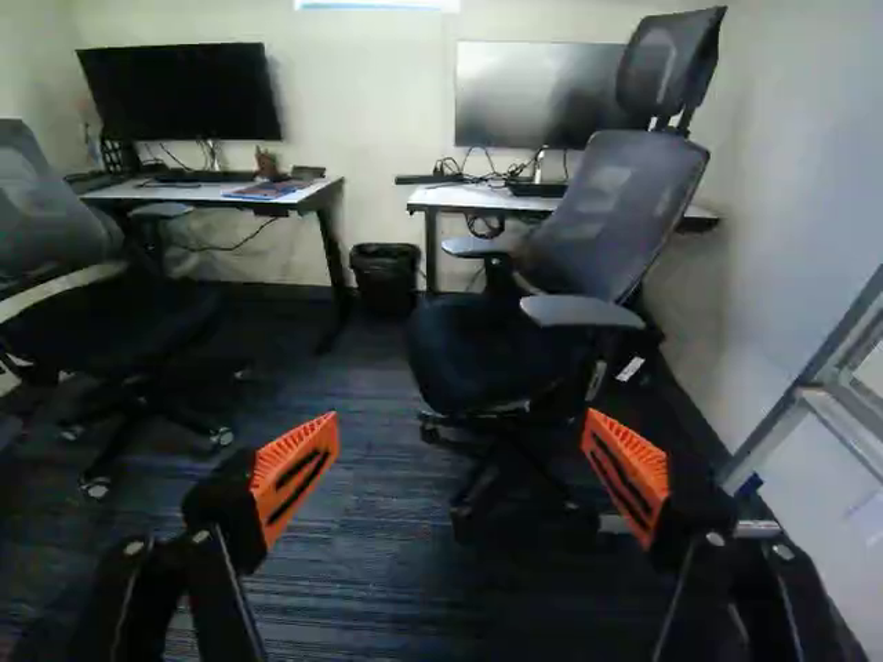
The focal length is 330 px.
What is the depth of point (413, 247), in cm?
190.0
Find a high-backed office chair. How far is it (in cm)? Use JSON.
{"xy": [616, 207], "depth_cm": 77.5}
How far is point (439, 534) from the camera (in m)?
1.006
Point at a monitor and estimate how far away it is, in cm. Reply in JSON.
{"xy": [545, 94], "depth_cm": 138.6}
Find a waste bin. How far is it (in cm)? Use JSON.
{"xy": [387, 277], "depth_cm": 180.5}
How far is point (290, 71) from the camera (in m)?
1.502
